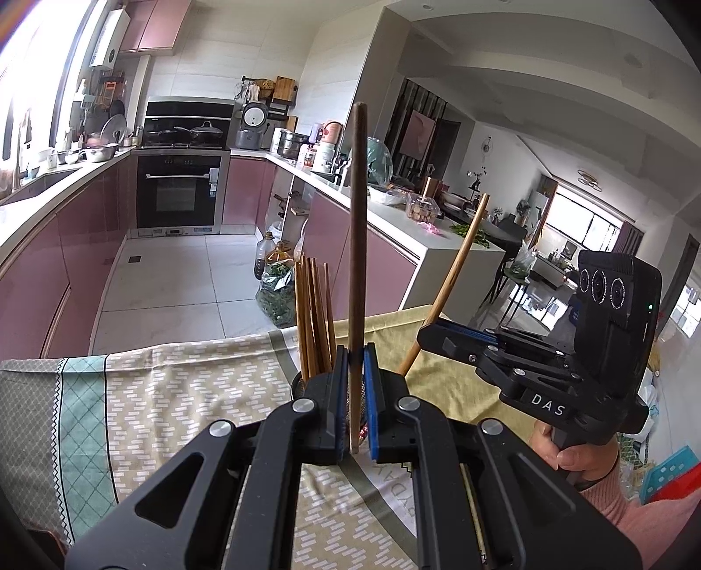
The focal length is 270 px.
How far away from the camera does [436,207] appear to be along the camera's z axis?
1076mm

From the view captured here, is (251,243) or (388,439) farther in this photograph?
(251,243)

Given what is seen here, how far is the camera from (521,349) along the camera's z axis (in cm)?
16.5

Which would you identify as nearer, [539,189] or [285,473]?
[285,473]

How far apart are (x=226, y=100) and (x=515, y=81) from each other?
2.781 meters

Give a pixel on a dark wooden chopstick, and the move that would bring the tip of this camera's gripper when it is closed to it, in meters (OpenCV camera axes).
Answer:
(358, 228), offset (0.002, -0.053, -0.040)

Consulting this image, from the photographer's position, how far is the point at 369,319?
547 millimetres

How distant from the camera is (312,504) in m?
0.218

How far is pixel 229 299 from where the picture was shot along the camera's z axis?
1.586m

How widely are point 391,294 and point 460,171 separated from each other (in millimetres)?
4323

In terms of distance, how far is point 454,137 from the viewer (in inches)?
154.10

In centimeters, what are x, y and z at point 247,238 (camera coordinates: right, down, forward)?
(-99.1, -42.3, 236.9)

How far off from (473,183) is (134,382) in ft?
17.802

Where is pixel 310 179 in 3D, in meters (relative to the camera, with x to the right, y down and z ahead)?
(-0.239, -0.577, 1.412)

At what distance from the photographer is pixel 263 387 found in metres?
0.339

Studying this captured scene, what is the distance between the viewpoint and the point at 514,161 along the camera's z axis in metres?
4.841

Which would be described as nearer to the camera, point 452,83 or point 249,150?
point 249,150

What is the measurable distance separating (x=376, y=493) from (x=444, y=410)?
0.613ft
